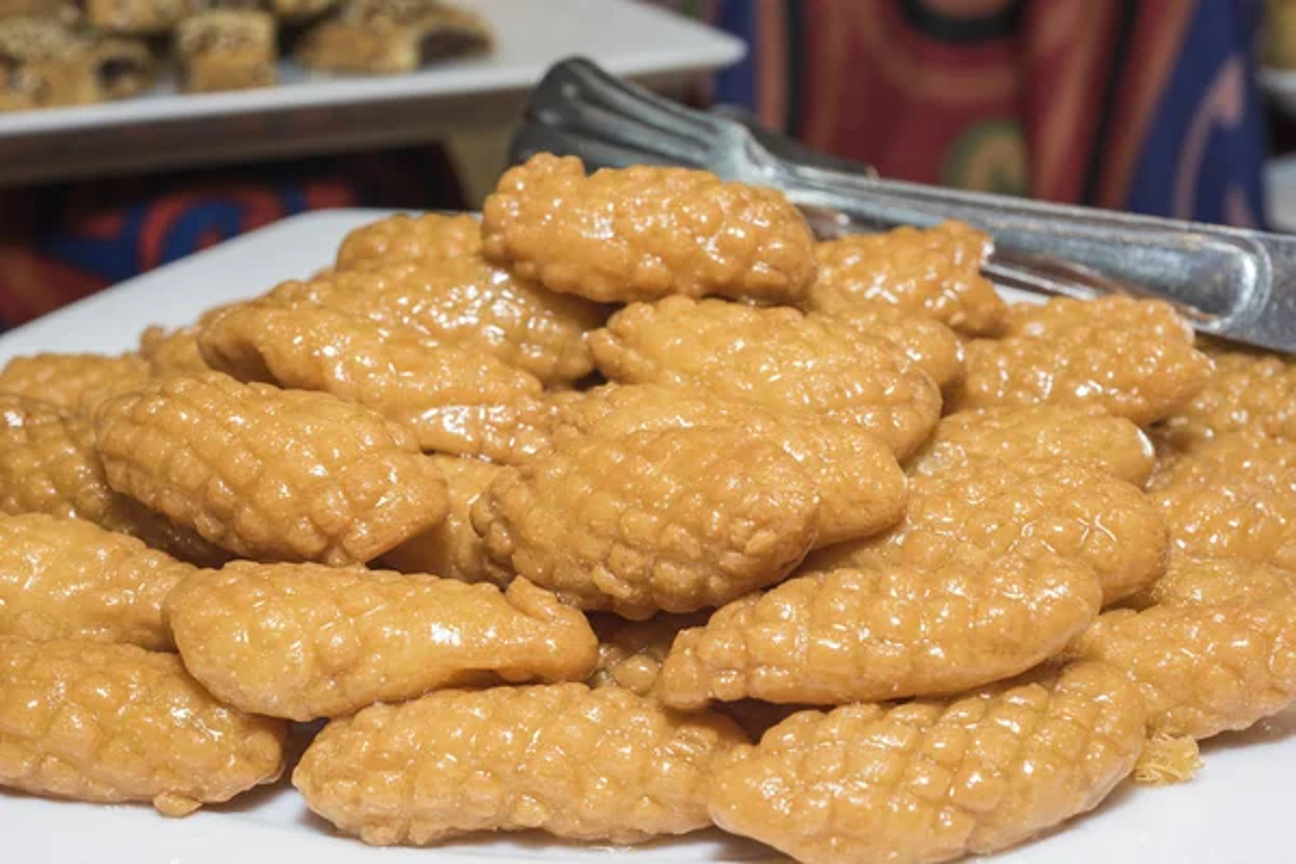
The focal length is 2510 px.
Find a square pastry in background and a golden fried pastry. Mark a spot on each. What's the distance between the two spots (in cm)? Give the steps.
Square pastry in background: at (225, 50), depth ≈ 74.0 cm
Golden fried pastry: at (517, 767), depth ≈ 42.4 cm
Offset across the image ≈ 19.8 cm
Depth offset = 74.0 - 42.4 = 31.6 cm
Total distance = √(offset across the image² + depth offset²) = √(19.8² + 31.6²) = 37.3 cm
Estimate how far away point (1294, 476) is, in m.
0.489
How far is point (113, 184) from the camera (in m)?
0.753
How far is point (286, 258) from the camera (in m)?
0.648
